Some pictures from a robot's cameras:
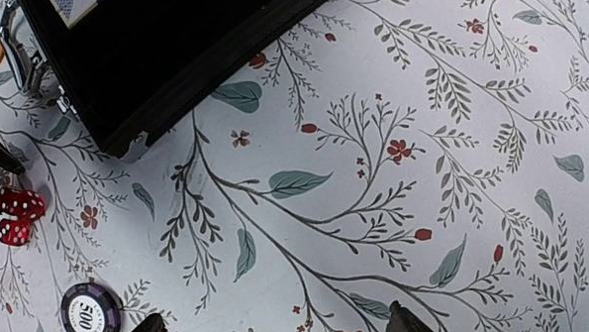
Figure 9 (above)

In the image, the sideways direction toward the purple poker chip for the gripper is left.
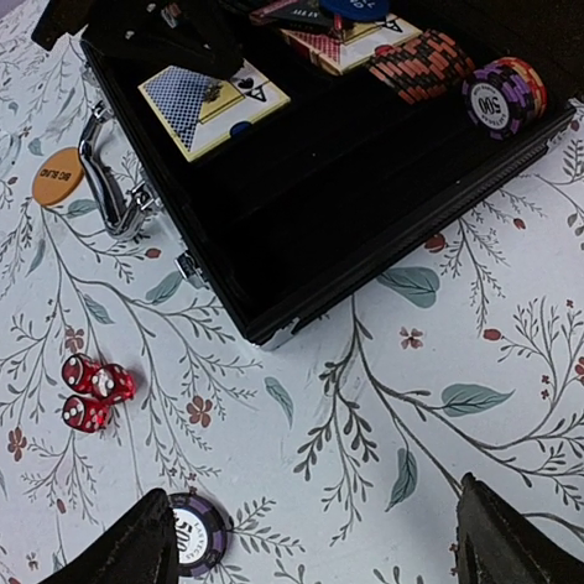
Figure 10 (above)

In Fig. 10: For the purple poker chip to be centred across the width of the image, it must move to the right.
